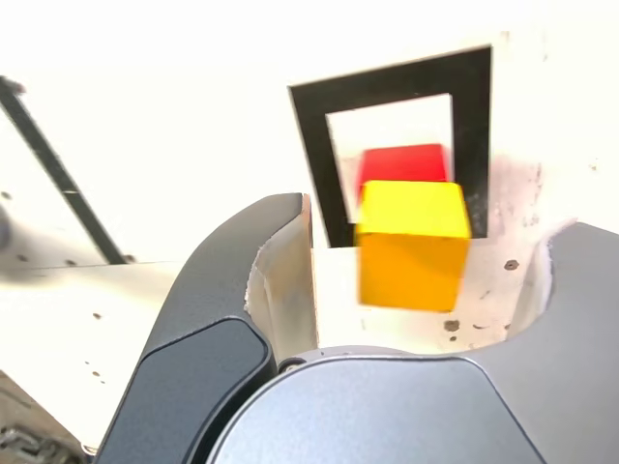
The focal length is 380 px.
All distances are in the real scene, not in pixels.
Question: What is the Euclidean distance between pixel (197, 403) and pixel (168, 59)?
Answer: It's about 0.193 meters.

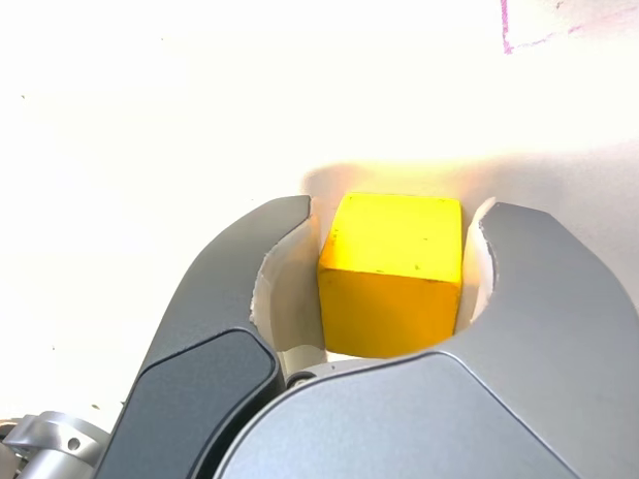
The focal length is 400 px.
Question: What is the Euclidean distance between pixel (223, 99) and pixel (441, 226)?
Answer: It's about 0.082 meters.

